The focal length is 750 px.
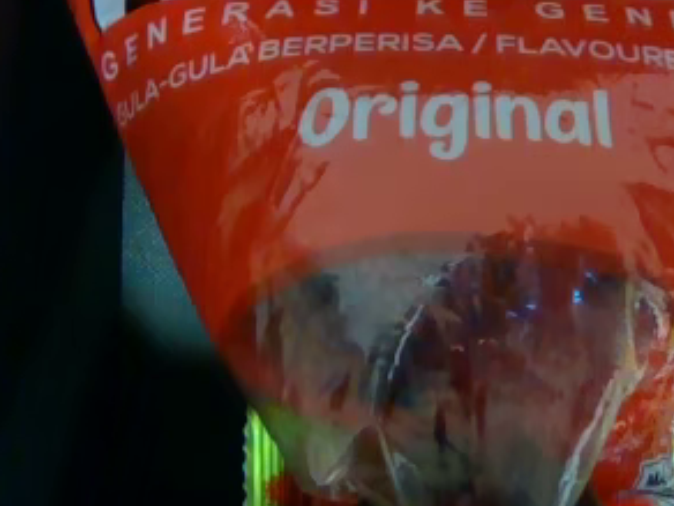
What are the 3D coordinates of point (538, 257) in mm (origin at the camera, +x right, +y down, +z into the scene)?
(21, 1, 78)

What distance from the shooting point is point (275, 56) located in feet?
0.28

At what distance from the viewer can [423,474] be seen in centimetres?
7.3

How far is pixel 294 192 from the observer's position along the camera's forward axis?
0.08m

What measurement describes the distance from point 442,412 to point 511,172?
26mm

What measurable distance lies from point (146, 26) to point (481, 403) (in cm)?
5.7

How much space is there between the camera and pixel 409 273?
7.8 cm

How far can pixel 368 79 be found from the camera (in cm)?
8.2

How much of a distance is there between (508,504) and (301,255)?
0.03 m

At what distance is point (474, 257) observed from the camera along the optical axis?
78 millimetres

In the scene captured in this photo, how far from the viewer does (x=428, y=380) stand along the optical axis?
7.5 centimetres

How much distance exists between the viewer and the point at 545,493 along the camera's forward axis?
70mm

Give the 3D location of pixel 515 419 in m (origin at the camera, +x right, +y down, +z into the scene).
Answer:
(0.018, 0.016, 0.073)

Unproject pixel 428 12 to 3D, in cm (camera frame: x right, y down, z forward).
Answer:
(1.0, -2.7, 8.4)

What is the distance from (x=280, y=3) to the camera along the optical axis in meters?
0.09
